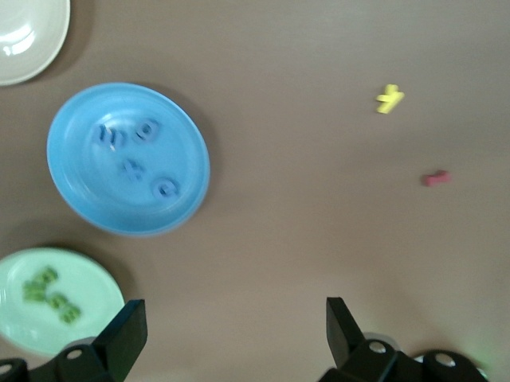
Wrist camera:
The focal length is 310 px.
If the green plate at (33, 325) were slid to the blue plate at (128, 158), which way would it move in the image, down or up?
up
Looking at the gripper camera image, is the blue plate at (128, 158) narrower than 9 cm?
nope
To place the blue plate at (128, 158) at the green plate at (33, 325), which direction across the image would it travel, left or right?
left
